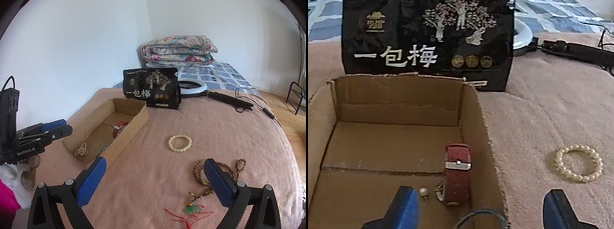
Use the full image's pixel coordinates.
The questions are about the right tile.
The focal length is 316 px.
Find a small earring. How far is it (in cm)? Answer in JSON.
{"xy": [425, 194], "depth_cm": 28.8}
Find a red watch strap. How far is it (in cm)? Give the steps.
Position in the image: (457, 174)
Edges: (455, 205), (456, 143)
Size in pixels = sqrt((456 - 455)^2 + (205 - 143)^2) = 62 px
Real size: about 5.3 cm
Depth = focal length * real size / size in pixels = 316 * 5.3 / 62 = 27.0 cm
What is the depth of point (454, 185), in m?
0.253
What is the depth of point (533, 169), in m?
0.340
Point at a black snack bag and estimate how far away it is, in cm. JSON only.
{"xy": [429, 35], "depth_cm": 40.9}
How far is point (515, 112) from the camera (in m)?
0.425
